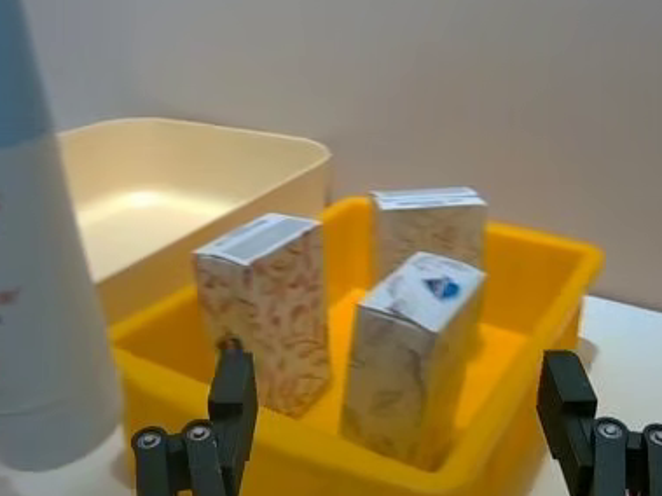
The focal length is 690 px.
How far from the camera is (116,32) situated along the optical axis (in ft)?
2.208

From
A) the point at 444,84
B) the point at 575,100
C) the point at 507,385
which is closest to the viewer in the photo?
the point at 507,385

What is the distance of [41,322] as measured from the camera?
21.5cm

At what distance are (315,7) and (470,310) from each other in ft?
1.114

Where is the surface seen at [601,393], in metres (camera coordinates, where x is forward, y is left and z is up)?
(0.390, -0.156, -0.084)

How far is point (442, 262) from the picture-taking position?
0.993ft

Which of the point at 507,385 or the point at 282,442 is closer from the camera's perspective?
the point at 282,442

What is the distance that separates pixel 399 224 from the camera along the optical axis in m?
0.377

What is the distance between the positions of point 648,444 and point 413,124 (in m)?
0.418

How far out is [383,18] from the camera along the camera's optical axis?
20.30 inches

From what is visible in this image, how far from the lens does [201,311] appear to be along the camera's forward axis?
1.100 ft

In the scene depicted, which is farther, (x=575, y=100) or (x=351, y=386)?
(x=575, y=100)

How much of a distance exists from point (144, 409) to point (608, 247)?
0.344 m

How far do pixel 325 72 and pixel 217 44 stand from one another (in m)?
0.115

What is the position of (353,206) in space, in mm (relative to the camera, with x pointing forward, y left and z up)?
(473, -16, 28)

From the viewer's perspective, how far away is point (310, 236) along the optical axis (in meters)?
0.346

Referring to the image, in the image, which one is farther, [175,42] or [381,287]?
[175,42]

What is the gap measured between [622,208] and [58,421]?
38.9cm

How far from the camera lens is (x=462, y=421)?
362mm

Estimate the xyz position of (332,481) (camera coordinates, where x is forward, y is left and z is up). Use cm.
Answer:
(24.2, -0.1, -8.2)

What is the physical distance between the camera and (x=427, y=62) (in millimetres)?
509

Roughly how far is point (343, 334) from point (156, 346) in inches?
5.57

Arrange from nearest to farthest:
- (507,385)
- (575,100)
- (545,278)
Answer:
(507,385)
(545,278)
(575,100)
